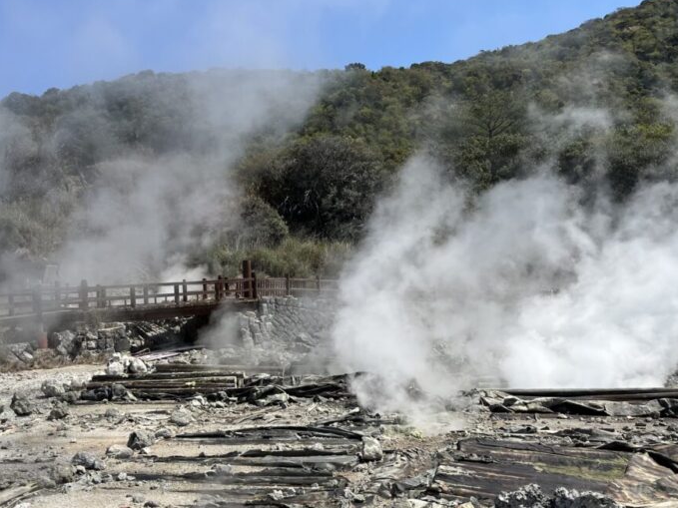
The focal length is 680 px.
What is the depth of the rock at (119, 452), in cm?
845.3
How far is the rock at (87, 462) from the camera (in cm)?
791.0
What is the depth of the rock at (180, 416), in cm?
1034.0
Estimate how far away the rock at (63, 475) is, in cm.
753.5
